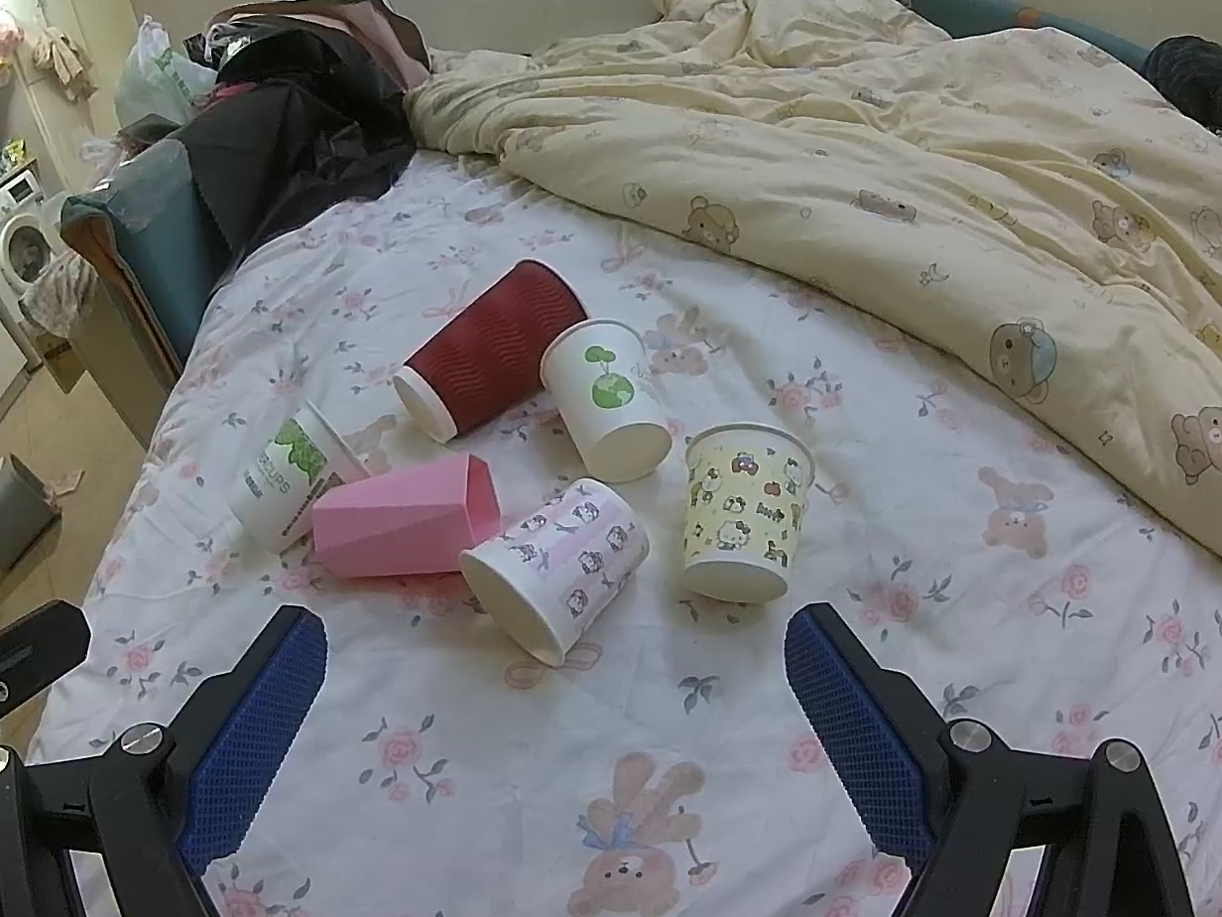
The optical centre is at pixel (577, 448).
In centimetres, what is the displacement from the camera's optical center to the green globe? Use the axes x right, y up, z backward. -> (2.9, 2.7, -34.4)
